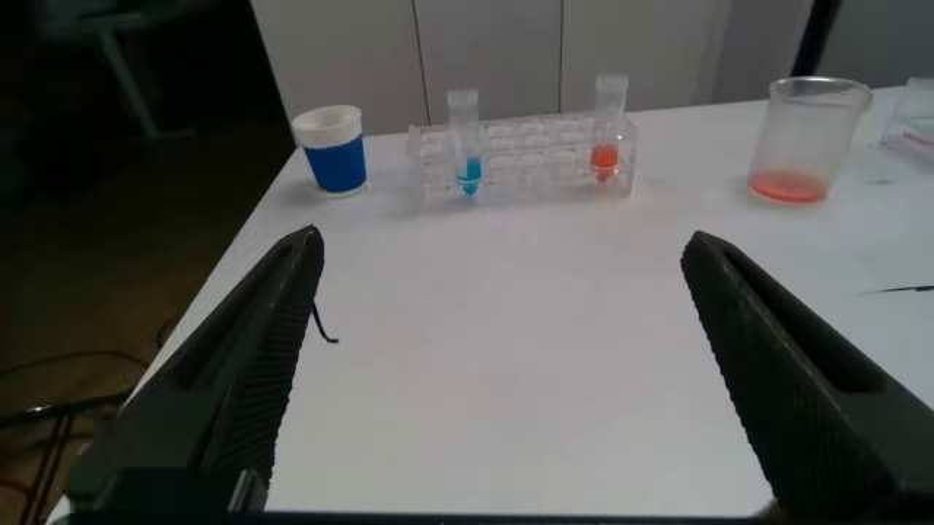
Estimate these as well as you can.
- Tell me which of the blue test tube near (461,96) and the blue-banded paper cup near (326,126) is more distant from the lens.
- the blue-banded paper cup
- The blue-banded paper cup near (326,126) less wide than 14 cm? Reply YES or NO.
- YES
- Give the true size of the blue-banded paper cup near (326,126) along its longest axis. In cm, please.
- 10.3 cm
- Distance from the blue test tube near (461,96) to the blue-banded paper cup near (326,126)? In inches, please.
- 7.3 in
